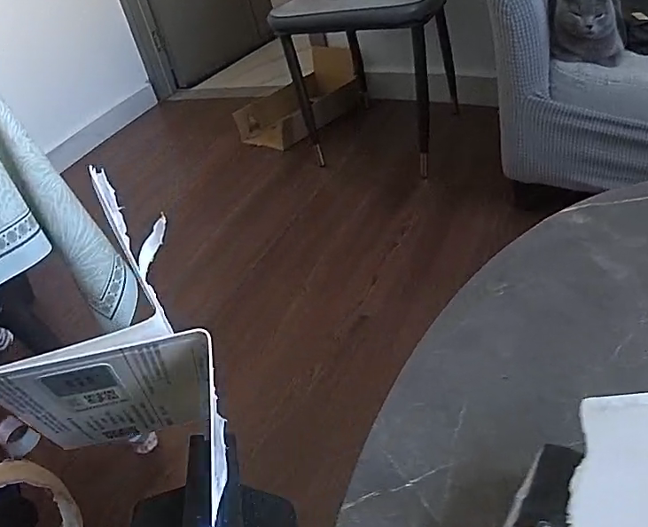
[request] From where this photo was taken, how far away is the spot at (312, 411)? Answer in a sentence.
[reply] The spot at (312, 411) appears at a camera distance of 849 mm.
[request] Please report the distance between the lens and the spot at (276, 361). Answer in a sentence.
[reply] The estimated depth of the spot at (276, 361) from the camera is 945 mm.
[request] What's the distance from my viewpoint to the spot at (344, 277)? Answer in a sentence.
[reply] The spot at (344, 277) lies at roughly 1099 mm from the camera.
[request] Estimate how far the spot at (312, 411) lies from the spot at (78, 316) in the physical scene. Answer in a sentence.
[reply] In the real scene, the spot at (78, 316) and the spot at (312, 411) are separated by 628 mm, point to point.
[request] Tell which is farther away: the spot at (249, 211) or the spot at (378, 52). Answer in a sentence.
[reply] Between the spot at (249, 211) and the spot at (378, 52), the one lying at greater depth is the spot at (378, 52).
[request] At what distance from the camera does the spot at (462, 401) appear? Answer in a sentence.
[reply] From the lens, the spot at (462, 401) is about 203 mm away.
